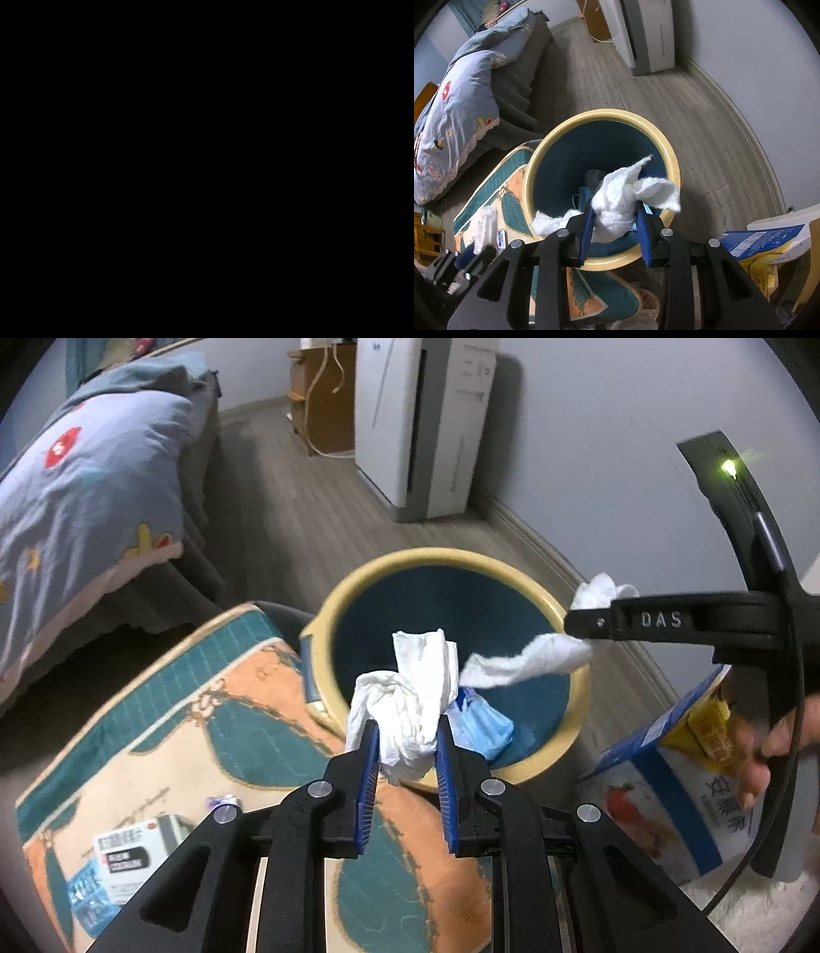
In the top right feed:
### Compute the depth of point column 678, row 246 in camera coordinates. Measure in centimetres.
6.3

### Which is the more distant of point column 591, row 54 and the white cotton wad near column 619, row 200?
point column 591, row 54

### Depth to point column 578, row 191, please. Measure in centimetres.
39.4

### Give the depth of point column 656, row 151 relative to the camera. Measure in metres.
0.235

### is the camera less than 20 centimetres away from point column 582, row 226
yes

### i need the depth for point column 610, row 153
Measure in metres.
0.358

